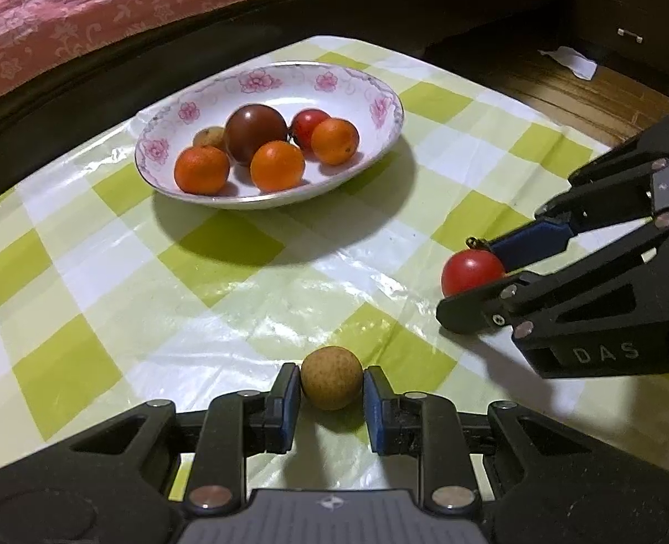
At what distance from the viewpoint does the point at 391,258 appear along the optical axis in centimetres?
21.5

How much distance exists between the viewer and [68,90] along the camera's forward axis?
0.945 feet

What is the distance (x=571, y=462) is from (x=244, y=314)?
0.531 ft

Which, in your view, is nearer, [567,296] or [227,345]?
[567,296]

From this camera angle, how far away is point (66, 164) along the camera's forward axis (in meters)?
0.28

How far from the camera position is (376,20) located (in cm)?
52.5

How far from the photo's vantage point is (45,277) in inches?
8.45

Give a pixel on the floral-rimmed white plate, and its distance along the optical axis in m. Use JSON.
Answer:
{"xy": [385, 107], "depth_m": 0.266}

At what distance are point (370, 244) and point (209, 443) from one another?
0.16 meters

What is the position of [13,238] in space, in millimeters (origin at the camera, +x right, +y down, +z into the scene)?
(-239, -26, 238)

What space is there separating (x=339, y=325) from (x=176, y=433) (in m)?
0.11

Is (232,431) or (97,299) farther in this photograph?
(97,299)

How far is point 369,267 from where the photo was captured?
21.2 centimetres

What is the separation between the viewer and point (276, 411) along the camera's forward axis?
0.11 metres

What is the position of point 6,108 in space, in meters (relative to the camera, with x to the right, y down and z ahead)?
(-0.288, -0.146, 0.257)

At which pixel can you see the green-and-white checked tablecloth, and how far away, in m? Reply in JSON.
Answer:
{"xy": [77, 292], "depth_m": 0.207}

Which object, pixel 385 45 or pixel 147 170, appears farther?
pixel 385 45

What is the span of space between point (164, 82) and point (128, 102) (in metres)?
0.04

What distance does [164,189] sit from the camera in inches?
8.38
